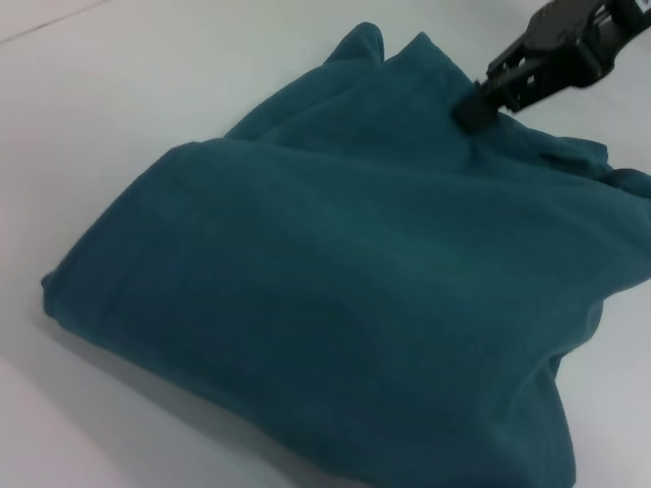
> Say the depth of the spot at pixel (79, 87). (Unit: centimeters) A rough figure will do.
35
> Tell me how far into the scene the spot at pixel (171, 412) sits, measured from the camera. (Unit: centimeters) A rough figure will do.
24
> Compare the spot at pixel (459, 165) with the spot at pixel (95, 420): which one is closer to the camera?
spot at pixel (95, 420)
